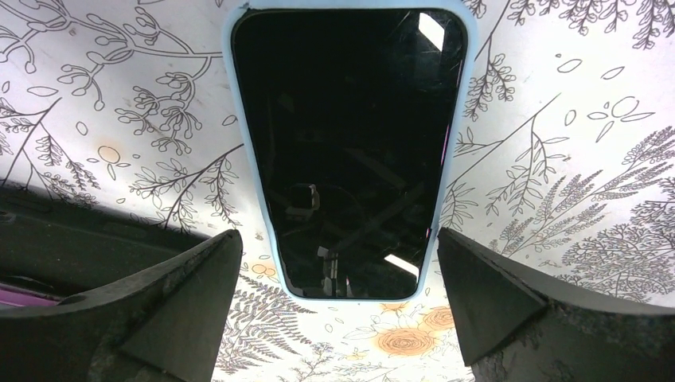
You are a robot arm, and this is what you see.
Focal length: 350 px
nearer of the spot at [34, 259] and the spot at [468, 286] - The spot at [468, 286].
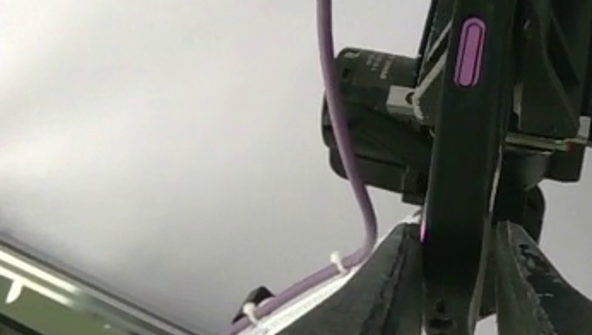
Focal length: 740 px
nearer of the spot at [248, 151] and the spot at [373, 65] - The spot at [373, 65].
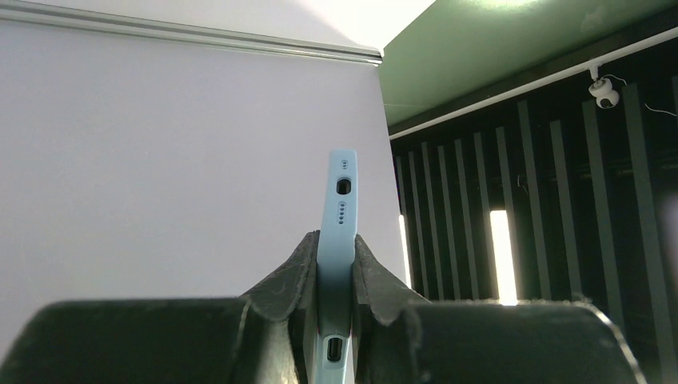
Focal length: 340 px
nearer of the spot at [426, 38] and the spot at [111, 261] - The spot at [111, 261].
